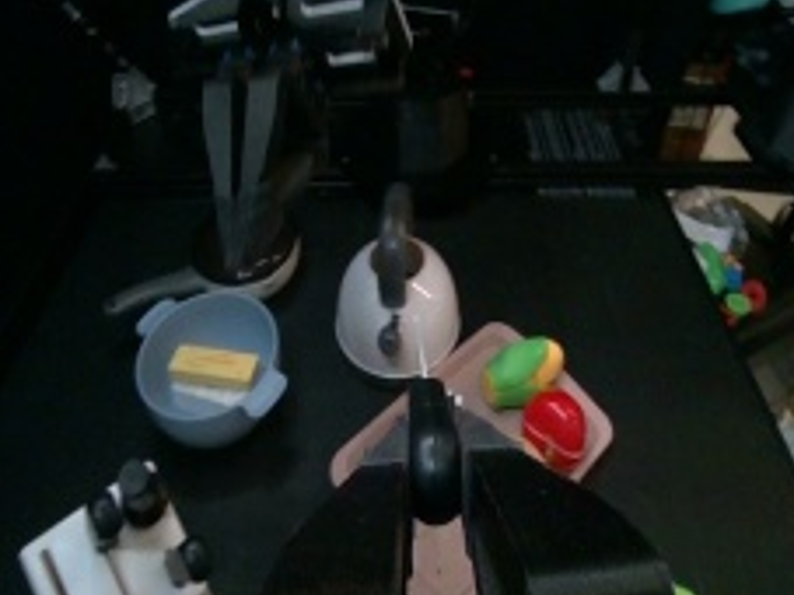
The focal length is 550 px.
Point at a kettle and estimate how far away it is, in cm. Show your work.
Pixel: (397, 309)
Opposite edges: (337, 313), (441, 263)
Size in the image = sqrt((441 - 337)^2 + (313 - 263)^2) = 115 px
Actual size ≈ 10.4 cm
Distance = focal length * actual size / size in the image = 550 * 10.4 / 115 = 49.7 cm
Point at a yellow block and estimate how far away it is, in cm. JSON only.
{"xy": [190, 365], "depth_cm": 48.0}
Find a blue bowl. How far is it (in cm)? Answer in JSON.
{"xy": [229, 320], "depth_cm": 51.0}
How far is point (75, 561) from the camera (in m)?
0.284
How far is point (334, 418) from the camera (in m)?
0.496
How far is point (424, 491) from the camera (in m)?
0.118
